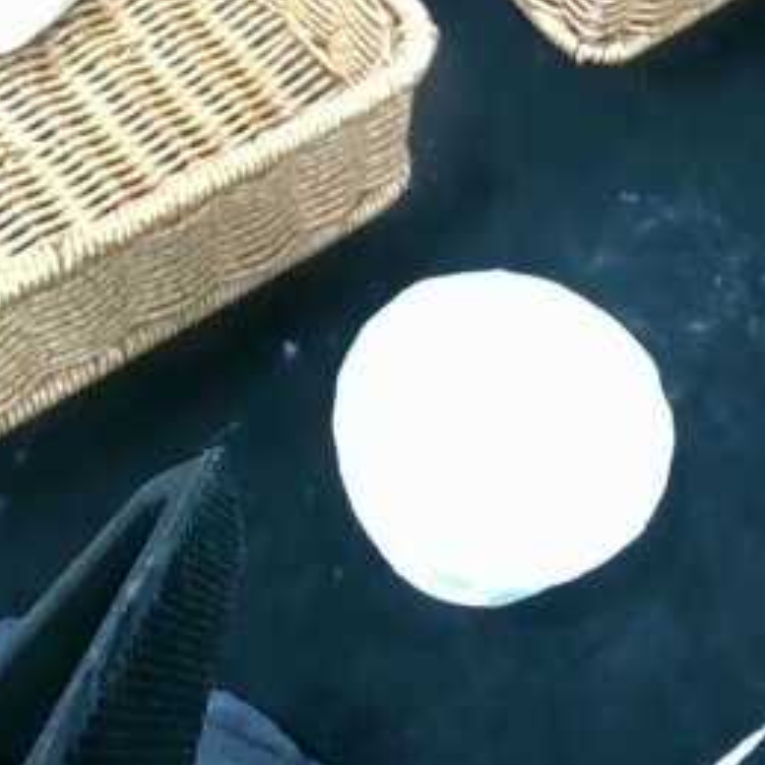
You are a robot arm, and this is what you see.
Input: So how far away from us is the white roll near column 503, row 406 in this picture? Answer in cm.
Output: 29.0 cm
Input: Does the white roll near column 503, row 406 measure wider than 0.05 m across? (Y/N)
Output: Y
